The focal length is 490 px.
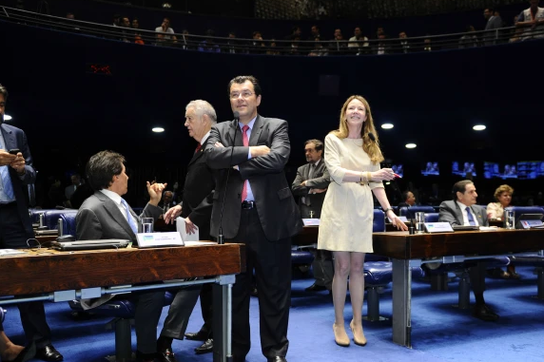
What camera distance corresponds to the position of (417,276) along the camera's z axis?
3474mm

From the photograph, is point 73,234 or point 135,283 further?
point 73,234

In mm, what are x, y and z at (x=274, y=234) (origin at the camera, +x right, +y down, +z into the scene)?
(13, 279, 2539)

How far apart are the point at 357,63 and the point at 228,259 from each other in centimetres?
909

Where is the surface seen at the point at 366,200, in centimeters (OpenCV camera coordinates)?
(59, 12, 300)

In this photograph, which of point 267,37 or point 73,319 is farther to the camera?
point 267,37

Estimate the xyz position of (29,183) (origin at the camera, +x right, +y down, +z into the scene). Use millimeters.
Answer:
(-1382, 19, 2854)

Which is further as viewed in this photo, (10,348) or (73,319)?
(73,319)

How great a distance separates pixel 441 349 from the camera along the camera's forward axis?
293cm

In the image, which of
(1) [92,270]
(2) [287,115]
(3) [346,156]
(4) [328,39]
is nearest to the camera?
(1) [92,270]

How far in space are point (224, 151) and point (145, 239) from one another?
0.62m

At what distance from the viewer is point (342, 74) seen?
10.7m

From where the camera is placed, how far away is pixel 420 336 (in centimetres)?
323

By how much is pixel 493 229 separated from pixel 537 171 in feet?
34.7

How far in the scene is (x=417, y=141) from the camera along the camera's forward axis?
41.8 ft

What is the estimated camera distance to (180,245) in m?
2.17

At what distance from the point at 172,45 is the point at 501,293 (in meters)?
8.48

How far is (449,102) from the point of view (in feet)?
33.3

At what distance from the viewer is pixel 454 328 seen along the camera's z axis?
3.44 metres

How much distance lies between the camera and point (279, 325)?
2603mm

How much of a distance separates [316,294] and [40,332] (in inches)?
107

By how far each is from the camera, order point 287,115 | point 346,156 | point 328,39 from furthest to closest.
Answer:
point 328,39
point 287,115
point 346,156

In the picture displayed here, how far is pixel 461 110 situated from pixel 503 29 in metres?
1.74
